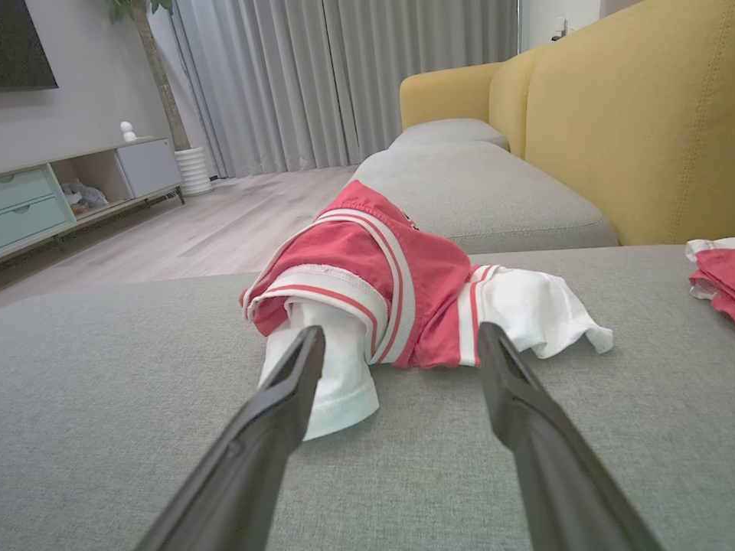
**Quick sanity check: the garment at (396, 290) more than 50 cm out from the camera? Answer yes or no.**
no

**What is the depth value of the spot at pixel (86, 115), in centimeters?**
272.2 cm

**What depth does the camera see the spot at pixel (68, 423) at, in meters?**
0.264 m

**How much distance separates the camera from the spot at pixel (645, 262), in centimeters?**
36.8 cm

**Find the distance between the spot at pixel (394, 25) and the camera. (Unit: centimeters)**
329.7 cm

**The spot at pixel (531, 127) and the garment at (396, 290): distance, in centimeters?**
139.7 cm

